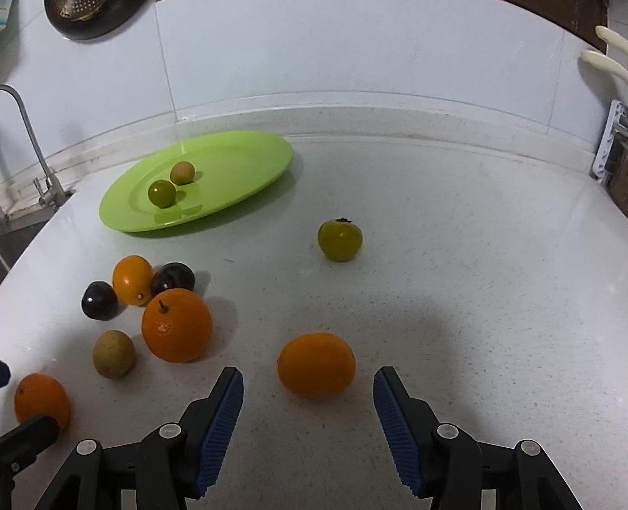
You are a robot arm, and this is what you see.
Which has the lower depth value, the spot at pixel x=432, y=401 or the spot at pixel x=53, y=227?
Answer: spot at pixel x=432, y=401
Tell me the distance between the green persimmon located at x=339, y=239 and the spot at pixel x=117, y=347. Measure in cm. Just the number.
Answer: 15.0
the smaller orange located at x=317, y=364 or the green plate located at x=235, y=172 nearer to camera
Answer: smaller orange
How far away does the green persimmon located at x=339, y=239 sit from the point where this was shot in cm? Just the number.
Answer: 19.2
